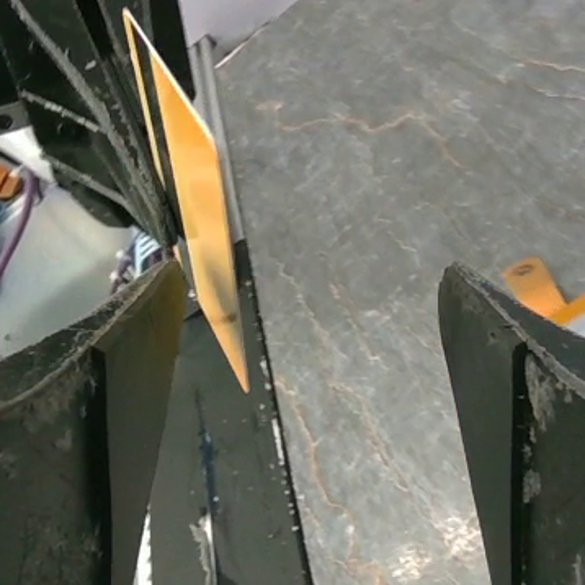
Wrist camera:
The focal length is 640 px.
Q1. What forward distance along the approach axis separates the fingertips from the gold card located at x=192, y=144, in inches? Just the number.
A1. 0.8

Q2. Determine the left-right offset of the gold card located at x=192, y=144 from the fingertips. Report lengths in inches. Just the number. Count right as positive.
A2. -1.0

